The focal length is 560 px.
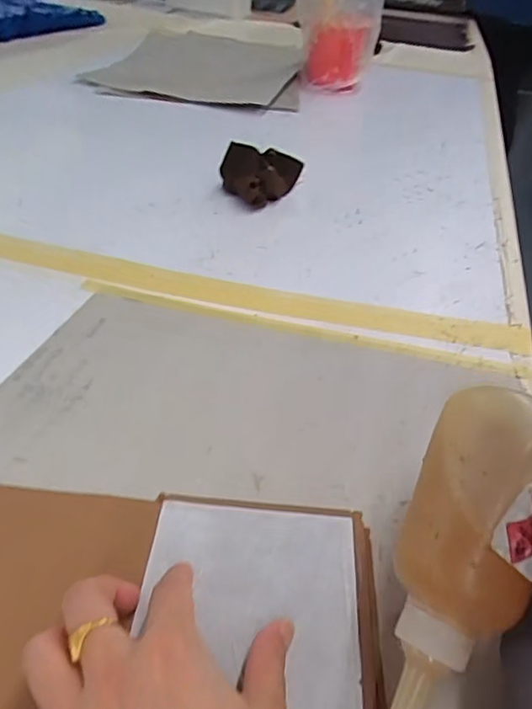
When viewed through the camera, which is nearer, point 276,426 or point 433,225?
point 276,426

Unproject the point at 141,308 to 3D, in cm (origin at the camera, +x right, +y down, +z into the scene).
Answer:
(-10.9, -4.0, 49.2)

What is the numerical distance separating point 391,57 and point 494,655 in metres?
1.39

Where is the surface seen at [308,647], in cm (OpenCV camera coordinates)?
(2.0, 14.0, 26.8)

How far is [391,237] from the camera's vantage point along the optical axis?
621 millimetres

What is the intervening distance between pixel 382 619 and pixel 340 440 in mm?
120

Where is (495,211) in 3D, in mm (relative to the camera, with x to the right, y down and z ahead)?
(280, -174, 685)

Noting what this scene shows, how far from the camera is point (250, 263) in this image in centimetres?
56.4

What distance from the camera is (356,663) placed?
263mm

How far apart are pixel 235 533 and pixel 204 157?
88.6 cm

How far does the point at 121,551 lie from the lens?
12.07 inches

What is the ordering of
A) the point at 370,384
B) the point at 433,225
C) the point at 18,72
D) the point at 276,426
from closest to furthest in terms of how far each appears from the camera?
the point at 276,426, the point at 370,384, the point at 433,225, the point at 18,72

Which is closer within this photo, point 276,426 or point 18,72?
point 276,426

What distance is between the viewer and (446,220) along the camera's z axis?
26.24 inches

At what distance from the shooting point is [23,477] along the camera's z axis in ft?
1.11

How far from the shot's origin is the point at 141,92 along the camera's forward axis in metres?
1.00

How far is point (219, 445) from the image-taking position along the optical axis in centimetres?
36.6

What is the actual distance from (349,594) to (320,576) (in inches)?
0.70

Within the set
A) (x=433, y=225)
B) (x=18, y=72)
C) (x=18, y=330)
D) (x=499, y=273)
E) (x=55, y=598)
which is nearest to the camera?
(x=55, y=598)

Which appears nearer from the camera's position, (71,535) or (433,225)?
(71,535)

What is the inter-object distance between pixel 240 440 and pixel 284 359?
0.333 ft

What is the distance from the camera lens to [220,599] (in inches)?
11.15

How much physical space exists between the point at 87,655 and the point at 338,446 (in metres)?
0.20
